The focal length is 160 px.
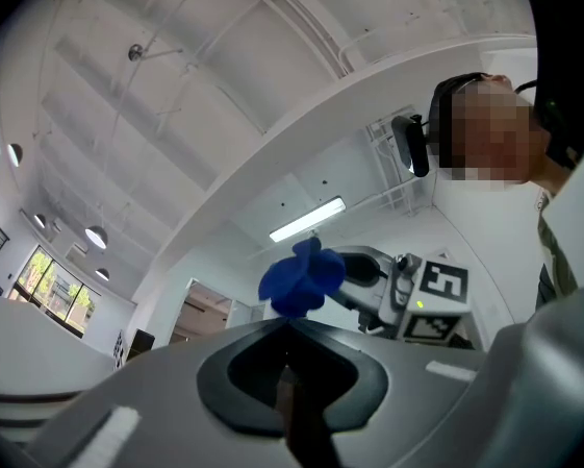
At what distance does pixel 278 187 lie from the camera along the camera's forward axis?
2.652 meters

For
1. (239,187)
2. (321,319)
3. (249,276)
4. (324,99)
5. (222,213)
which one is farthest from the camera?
(249,276)

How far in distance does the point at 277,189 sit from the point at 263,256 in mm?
1773

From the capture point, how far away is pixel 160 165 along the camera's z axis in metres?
2.120

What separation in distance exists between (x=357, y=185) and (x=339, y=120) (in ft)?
6.700

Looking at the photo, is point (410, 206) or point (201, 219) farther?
point (410, 206)

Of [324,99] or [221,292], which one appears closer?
[324,99]

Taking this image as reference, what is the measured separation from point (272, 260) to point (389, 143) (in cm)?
305.4

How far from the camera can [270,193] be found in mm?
2756

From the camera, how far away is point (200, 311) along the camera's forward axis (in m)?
4.223

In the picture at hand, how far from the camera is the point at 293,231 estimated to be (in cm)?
227.6

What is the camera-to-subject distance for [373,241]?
2.481 m

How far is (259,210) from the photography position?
9.959ft

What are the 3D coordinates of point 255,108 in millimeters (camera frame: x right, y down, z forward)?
(-469, -1670, 1775)

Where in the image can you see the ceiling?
[212, 95]

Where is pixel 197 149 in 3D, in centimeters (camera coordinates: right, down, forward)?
(-144.2, -132.3, 206.0)

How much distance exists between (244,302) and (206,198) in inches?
99.35

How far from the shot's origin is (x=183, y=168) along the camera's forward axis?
2.253m
